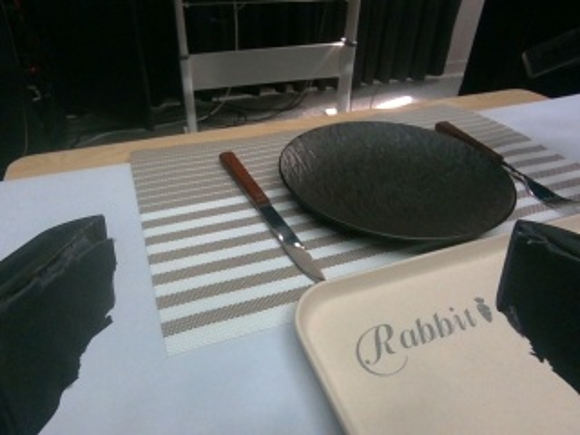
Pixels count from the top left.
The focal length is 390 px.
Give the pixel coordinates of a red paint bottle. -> I don't see any red paint bottle in this image.
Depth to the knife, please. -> That's 33.5cm.
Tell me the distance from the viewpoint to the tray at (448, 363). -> It's 22.8cm away.
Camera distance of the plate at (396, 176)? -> About 38.5cm.
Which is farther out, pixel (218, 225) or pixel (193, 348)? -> That would be pixel (218, 225).
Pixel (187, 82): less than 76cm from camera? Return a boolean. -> false
